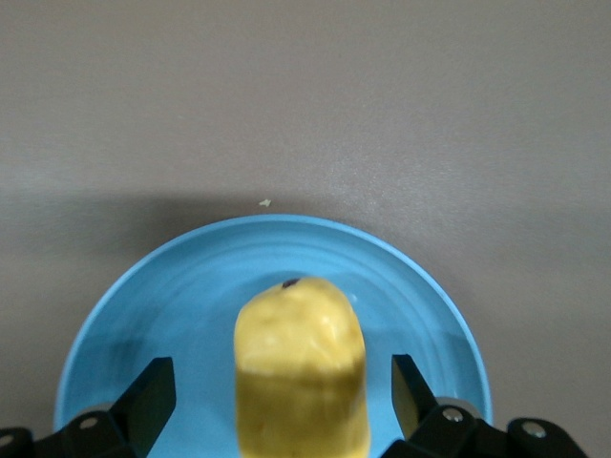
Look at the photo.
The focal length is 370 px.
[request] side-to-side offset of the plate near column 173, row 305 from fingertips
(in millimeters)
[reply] 54 millimeters to the left
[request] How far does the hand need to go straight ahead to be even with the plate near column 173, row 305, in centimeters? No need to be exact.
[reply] 2 centimeters
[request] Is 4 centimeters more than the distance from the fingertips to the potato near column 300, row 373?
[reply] yes
